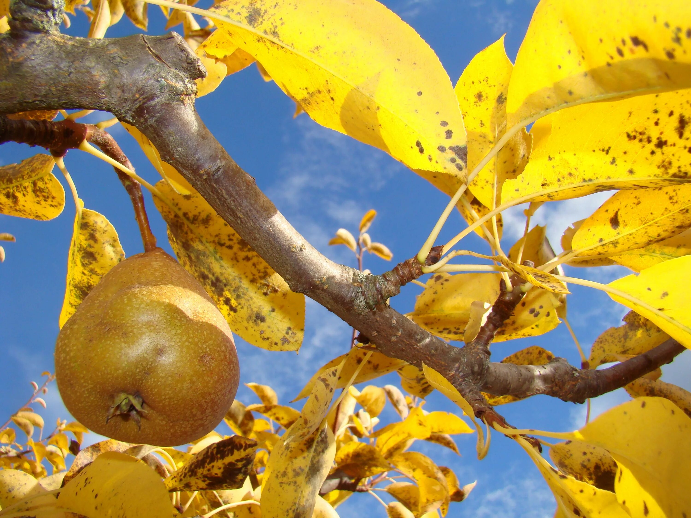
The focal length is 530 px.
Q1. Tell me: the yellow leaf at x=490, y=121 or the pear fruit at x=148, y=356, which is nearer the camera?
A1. pear fruit

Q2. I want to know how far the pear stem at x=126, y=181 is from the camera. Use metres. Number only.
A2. 0.200

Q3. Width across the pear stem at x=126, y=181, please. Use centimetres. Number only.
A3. 0.4

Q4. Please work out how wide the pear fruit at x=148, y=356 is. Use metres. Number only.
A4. 0.059

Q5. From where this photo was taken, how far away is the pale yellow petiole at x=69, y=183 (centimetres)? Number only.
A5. 20.5

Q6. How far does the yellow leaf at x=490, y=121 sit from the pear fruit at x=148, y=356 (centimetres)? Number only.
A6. 13.6

